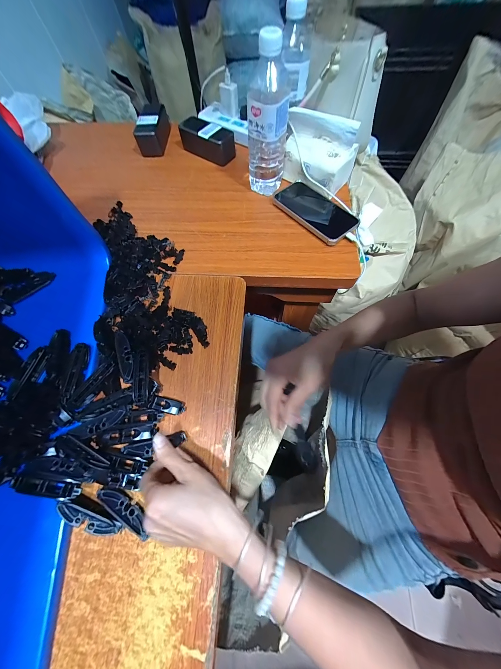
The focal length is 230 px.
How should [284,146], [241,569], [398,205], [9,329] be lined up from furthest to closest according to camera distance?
[398,205] → [284,146] → [9,329] → [241,569]

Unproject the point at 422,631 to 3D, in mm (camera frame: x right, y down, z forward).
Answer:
(482, 829, 639)

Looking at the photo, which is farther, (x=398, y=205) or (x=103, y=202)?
(x=398, y=205)

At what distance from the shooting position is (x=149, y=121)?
0.52 meters

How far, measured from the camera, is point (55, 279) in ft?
1.28

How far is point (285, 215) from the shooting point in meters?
0.46

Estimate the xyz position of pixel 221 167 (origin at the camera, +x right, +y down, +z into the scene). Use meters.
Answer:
(-0.068, -0.389, 0.534)

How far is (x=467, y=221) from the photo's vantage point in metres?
0.67

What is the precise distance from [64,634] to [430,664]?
0.34 metres

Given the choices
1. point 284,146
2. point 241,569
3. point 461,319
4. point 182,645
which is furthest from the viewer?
point 284,146

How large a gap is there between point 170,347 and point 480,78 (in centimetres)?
129.3

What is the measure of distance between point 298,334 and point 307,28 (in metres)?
0.54

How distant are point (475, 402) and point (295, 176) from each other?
486 millimetres

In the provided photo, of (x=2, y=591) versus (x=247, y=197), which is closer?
(x=2, y=591)

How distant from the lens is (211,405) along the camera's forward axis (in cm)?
32.1

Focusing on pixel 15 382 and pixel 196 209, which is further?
pixel 196 209

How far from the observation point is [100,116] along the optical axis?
804 mm

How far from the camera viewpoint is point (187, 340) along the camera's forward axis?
356mm

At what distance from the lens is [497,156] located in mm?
666

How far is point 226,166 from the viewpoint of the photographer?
0.53m

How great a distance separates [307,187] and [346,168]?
8.0 centimetres

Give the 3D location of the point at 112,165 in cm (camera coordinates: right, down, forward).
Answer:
(-33.9, -41.5, 56.1)

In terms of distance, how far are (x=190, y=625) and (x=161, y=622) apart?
0.03 metres
